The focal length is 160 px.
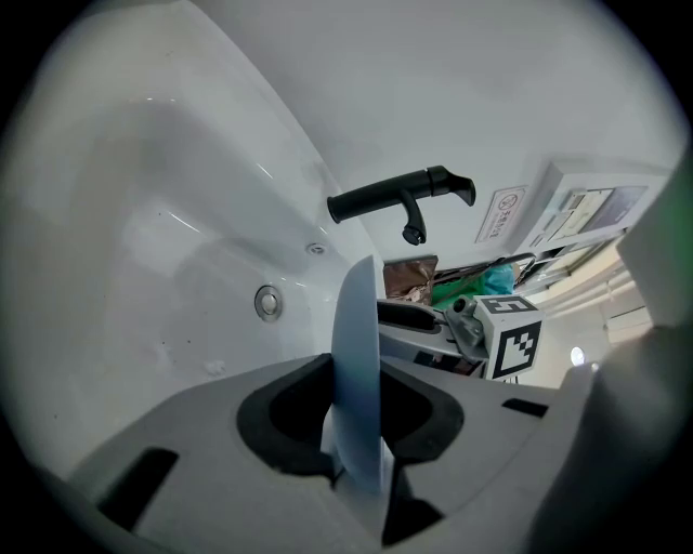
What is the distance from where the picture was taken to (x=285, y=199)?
165 millimetres

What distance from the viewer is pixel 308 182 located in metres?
0.195

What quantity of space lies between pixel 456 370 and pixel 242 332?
257 mm

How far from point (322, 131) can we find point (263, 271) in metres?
0.243

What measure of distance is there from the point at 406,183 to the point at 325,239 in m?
0.140

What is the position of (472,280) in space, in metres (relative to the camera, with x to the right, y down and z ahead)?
(0.595, 0.021, 0.669)

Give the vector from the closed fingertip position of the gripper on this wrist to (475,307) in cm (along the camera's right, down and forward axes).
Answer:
(13.6, -1.8, 4.4)

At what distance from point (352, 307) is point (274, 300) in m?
0.209

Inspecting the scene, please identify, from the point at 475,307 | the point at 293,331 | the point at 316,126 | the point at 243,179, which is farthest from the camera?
the point at 293,331

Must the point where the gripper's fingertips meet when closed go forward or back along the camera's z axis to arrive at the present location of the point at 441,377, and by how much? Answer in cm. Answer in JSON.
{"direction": "back", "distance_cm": 4.2}

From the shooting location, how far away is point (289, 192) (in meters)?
0.165

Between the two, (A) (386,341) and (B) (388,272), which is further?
(B) (388,272)

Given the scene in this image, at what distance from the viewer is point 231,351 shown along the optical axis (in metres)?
0.171

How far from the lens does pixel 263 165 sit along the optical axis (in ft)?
0.424

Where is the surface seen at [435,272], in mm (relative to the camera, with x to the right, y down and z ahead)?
(378, -19, 652)

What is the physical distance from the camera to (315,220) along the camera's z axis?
21.0 centimetres

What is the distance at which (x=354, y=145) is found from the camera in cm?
23.1

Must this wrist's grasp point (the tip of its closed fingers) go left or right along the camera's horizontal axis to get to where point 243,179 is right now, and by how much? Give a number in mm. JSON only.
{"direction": "left", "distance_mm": 107}

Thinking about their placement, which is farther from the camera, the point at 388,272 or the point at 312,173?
the point at 388,272

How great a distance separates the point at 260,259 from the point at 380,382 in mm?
238

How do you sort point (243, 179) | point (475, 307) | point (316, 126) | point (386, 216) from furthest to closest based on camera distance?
point (386, 216) → point (316, 126) → point (475, 307) → point (243, 179)

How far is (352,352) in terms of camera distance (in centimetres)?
9.4

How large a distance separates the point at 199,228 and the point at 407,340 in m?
0.257

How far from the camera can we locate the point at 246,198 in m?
0.147

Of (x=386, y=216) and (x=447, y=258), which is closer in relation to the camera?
(x=386, y=216)

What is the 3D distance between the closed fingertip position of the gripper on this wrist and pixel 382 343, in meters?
0.043

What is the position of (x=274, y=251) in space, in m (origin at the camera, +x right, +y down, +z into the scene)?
(-0.111, -0.038, 0.235)
